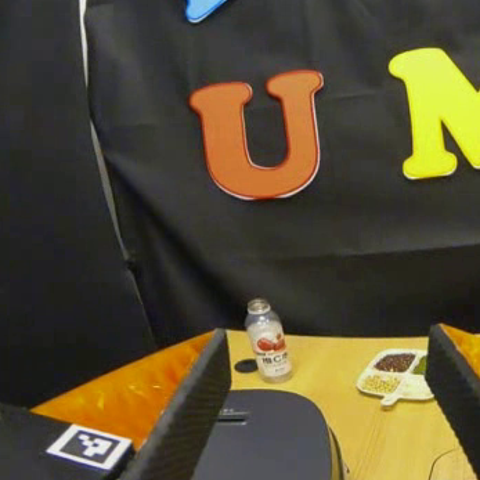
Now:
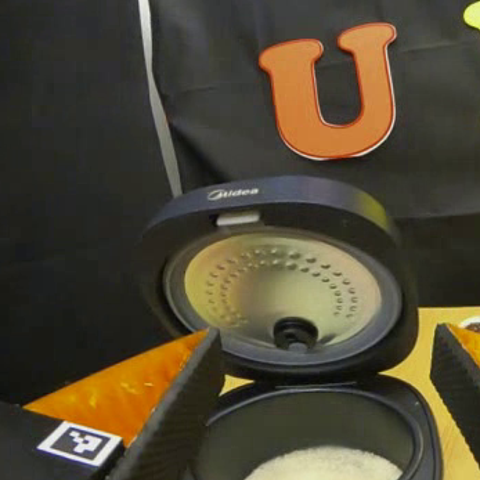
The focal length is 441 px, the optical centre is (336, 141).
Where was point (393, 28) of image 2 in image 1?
[320, 76]
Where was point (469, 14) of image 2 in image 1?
[394, 64]
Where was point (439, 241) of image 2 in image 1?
[359, 277]
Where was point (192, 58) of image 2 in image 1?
[127, 94]
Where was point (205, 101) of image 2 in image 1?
[138, 137]
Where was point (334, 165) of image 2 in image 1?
[260, 204]
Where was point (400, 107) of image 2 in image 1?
[324, 152]
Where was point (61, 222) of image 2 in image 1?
[6, 252]
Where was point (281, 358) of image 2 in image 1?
hidden
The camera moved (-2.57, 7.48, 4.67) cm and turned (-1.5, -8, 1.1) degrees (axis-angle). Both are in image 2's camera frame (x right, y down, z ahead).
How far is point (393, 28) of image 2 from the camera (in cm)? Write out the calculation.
Match in image 1: (320, 76)
Lens distortion: too large to triangulate
Depth by eye ~ 84.1 cm
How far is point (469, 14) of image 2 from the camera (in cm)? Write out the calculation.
Match in image 1: (394, 64)
Lens distortion: too large to triangulate
Depth by eye ~ 77.8 cm
